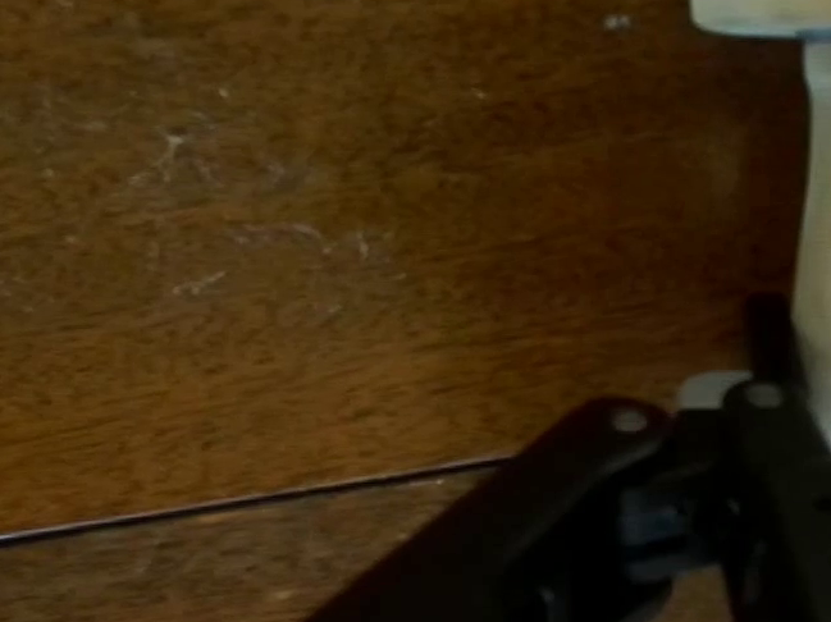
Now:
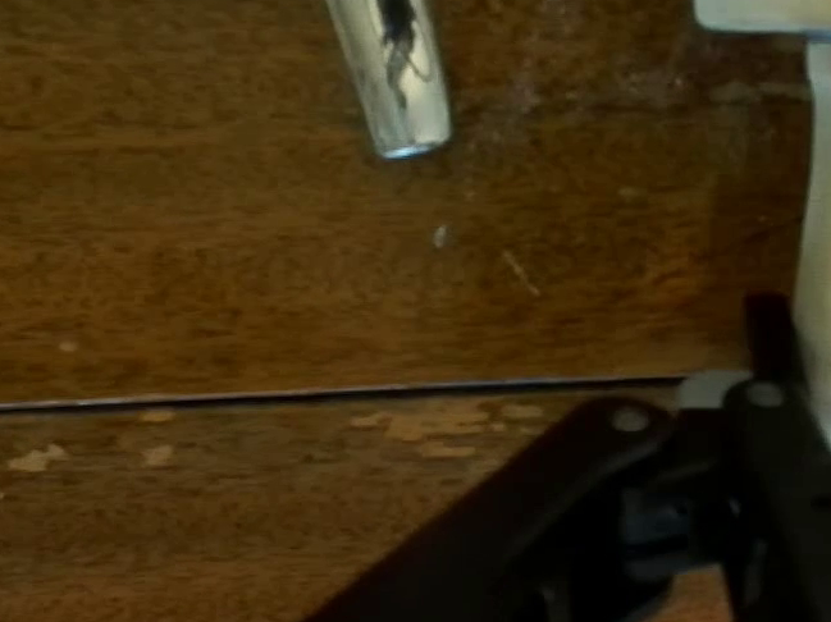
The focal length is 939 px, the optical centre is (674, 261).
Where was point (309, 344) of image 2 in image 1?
out of view
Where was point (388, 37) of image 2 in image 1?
out of view
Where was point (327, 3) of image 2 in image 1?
out of view
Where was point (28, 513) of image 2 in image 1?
out of view
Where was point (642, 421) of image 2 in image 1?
on the gripper
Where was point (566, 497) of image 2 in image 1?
on the gripper
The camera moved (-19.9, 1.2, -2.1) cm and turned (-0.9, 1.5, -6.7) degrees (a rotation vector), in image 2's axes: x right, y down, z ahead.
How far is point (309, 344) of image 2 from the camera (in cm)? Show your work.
Match in image 1: out of view, so can't triangulate
Estimated depth ≈ 17.4 cm
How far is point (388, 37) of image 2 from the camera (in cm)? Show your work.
Match in image 1: out of view, so can't triangulate
Estimated depth ≈ 15.6 cm
